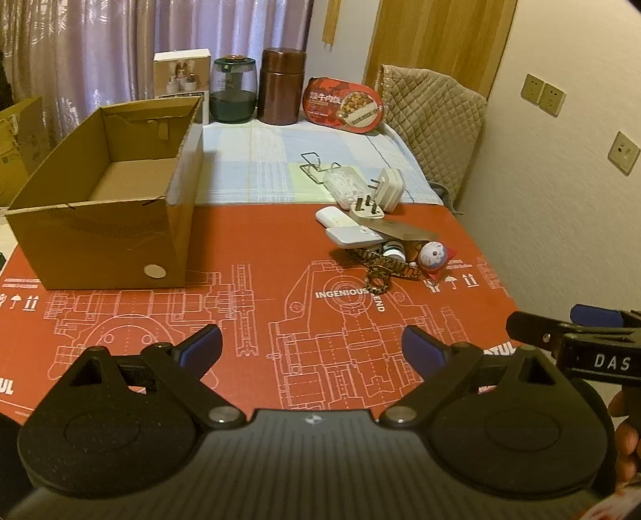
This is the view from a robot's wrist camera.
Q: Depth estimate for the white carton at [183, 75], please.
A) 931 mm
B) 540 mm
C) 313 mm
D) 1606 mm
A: B)
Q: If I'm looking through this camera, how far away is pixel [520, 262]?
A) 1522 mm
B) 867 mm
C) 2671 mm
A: B)
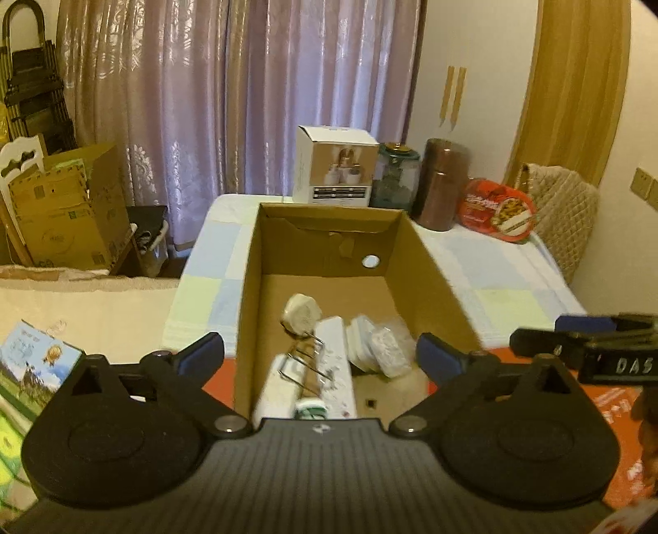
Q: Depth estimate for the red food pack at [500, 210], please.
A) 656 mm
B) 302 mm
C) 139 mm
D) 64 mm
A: A)
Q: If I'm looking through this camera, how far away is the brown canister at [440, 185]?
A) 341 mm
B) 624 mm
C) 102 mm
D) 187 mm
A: B)
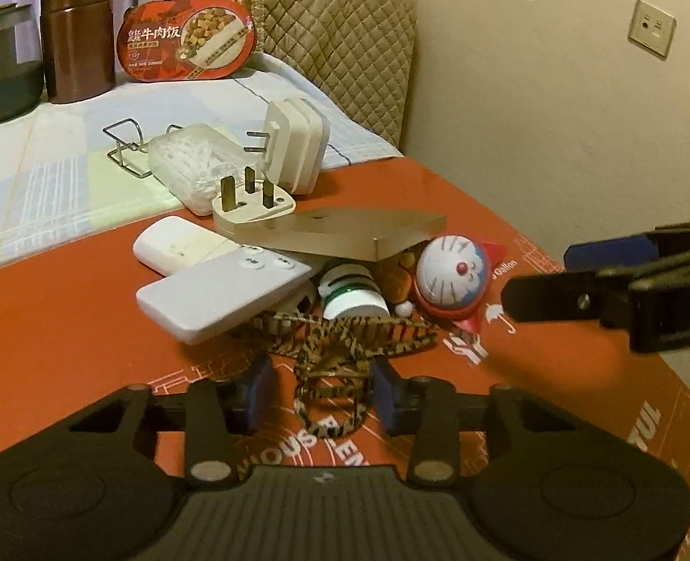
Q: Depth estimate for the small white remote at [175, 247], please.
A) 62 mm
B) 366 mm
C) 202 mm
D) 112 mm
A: C)
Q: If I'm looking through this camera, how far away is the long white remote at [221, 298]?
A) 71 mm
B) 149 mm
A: B)
